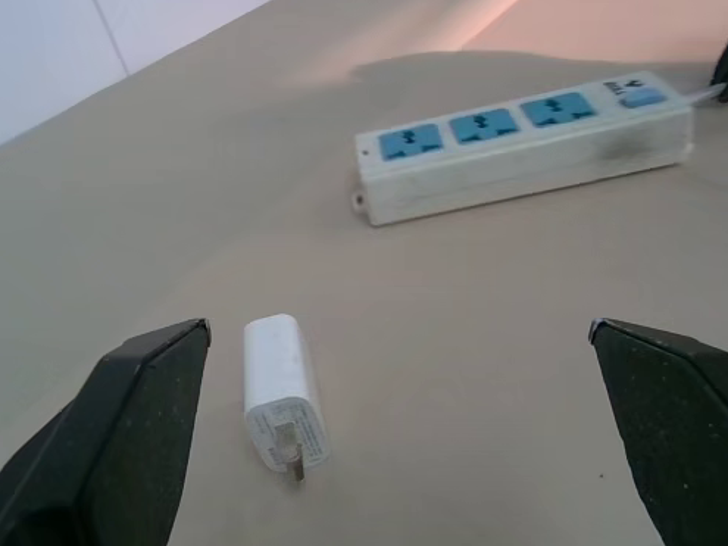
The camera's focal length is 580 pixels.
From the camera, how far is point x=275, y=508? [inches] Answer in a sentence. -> The camera is 8.2 inches from point x=275, y=508.
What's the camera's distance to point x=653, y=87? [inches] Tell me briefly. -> 13.1 inches or so.
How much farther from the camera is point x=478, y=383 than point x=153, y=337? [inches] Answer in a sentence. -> It's 5.8 inches deeper.
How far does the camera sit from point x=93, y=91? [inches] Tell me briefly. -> Depth: 26.9 inches.
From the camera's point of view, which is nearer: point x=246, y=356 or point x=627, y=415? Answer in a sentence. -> It looks like point x=627, y=415 is nearer.
